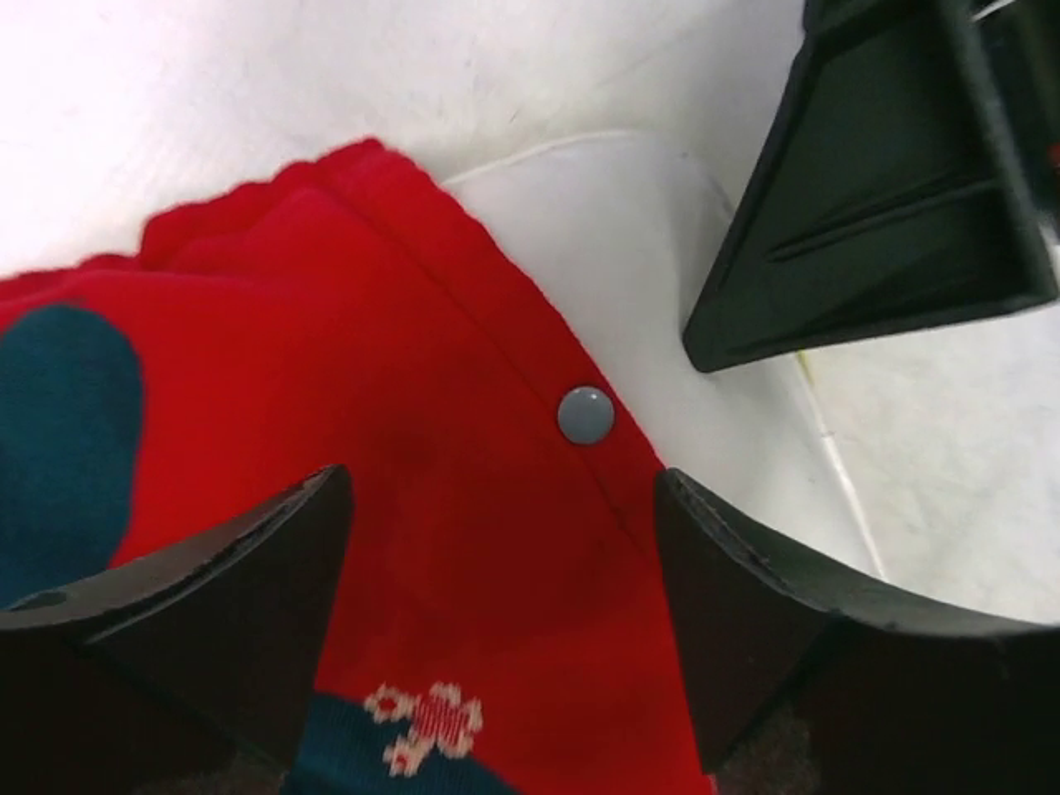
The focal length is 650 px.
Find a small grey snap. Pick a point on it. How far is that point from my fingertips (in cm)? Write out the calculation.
Where the fingertips would meet: pixel (504, 480), depth ≈ 14.9 cm
Small grey snap: pixel (583, 416), depth ≈ 17.3 cm
Forward = object depth - fingertip depth = 17.3 - 14.9 = 2.4 cm
Right of the fingertips ≈ 2.0 cm
Down from the fingertips ≈ -1.4 cm
Distance = √(forward² + right² + down²) = √(2.4² + 2.0² + (-1.4)²) = 3.4 cm
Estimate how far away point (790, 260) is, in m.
0.15
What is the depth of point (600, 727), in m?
0.17
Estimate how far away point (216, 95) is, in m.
0.22
